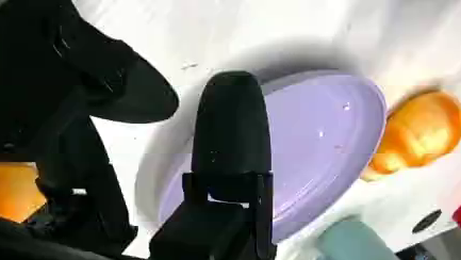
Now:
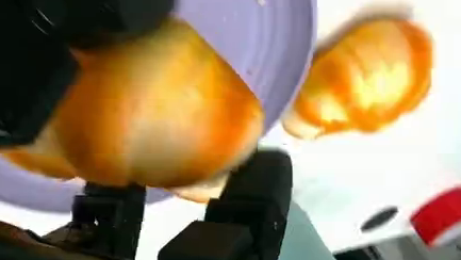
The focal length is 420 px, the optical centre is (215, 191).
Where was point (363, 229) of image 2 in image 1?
[414, 231]
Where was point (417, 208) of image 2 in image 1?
[458, 206]
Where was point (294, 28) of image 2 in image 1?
[369, 120]
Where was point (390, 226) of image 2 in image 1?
[435, 224]
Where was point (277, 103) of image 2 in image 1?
[357, 166]
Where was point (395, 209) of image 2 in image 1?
[439, 211]
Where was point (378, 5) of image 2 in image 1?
[418, 86]
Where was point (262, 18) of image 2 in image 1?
[346, 116]
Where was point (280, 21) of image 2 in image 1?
[359, 117]
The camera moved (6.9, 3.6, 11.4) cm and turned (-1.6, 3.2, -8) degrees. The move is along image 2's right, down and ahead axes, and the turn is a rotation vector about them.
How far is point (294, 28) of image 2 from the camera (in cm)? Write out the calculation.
Match in image 1: (369, 120)
Lens distortion: small
With the camera's turn undone = (369, 120) rotated by (1.6, -3.2, 8) degrees = (353, 130)
Parallax in y = 130 - 28 = 102 px
Pixels from centre = 130 - 191 = -61 px
Depth = (focal length × move down - pixels from centre × move ahead) / parallax = (420 × 3.6 - (-61) × 11.4) / 102 = (1512 - (-695.4)) / 102 = 2207.4 / 102 = 21.6 cm
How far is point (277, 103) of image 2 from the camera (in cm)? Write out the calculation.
Match in image 1: (357, 166)
Lens distortion: small
With the camera's turn undone = (357, 166) rotated by (1.6, -3.2, 8) degrees = (334, 173)
Parallax in y = 173 - 103 = 70 px
Pixels from centre = 173 - 191 = -18 px
Depth = (focal length × move down - pixels from centre × move ahead) / parallax = (420 × 3.6 - (-18) × 11.4) / 70 = (1512 - (-205.2)) / 70 = 1717.2 / 70 = 24.5 cm
